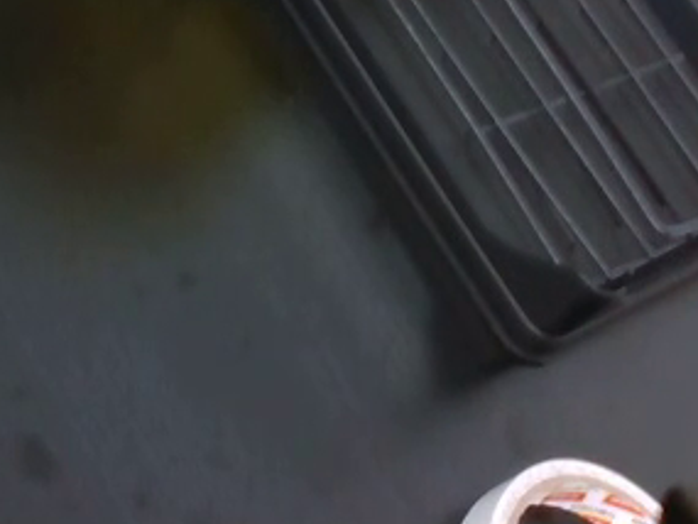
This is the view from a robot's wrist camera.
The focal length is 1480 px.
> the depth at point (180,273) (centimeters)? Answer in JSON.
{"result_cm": 45.9}
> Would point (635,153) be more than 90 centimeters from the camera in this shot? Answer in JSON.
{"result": false}
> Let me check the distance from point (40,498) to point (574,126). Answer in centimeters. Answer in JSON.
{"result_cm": 28.4}
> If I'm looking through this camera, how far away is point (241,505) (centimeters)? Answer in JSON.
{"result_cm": 43.1}
